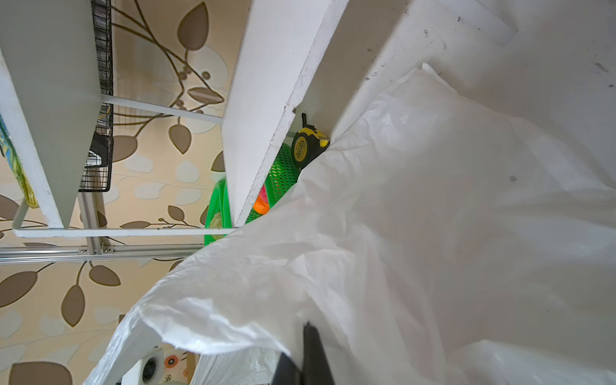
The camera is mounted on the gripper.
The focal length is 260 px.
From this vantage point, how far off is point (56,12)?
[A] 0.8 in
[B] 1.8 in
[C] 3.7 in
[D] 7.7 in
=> [D]
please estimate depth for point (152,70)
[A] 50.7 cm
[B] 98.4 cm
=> [A]
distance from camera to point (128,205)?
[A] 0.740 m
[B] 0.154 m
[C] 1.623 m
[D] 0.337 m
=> [A]
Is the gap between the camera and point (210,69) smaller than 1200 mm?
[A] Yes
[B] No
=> [A]
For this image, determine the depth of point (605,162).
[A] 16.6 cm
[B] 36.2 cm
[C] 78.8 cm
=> [A]
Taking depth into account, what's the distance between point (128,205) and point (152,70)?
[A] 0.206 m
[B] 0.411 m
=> [B]
